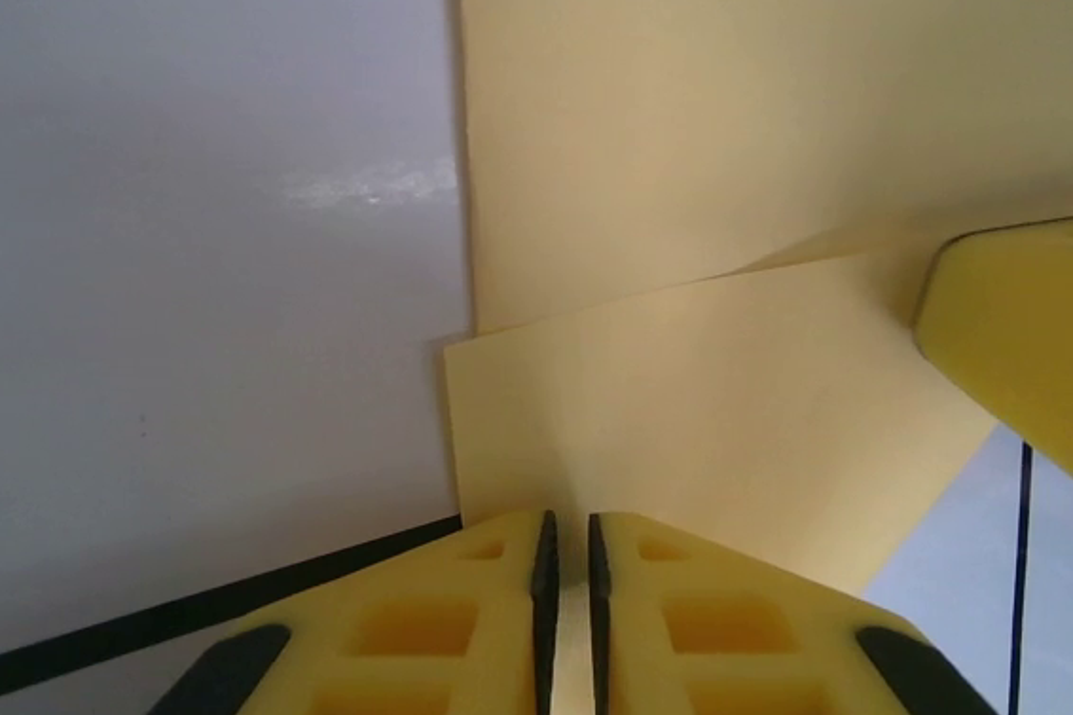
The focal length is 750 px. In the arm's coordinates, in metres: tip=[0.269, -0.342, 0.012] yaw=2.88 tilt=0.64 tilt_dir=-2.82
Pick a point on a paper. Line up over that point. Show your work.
Paper: at (757, 31)
Going straight down, the gripper lands at: (556, 532)
Offset right in the image ≈ 0.028 m
Offset up in the image ≈ 0.065 m
Image right, in the arm's axes = (cos(yaw), sin(yaw)) = (cos(2.88), sin(2.88)) = (-0.966, 0.259)
Image up, in the arm's axes = (-sin(yaw), cos(yaw)) = (-0.259, -0.966)
Move = offset right × image right + offset up × image up = 0.028 × (-0.966, 0.259) + 0.065 × (-0.259, -0.966) = (-0.044, -0.056) m
Goal = tip + move = (0.269, -0.342) + (-0.044, -0.056) = (0.225, -0.398) m
Length of the move = √((-0.044)² + (-0.056)²) = 0.071 m
Lined up before the move (within 0.02 m)? 0.071 ≥ 0.02, so no
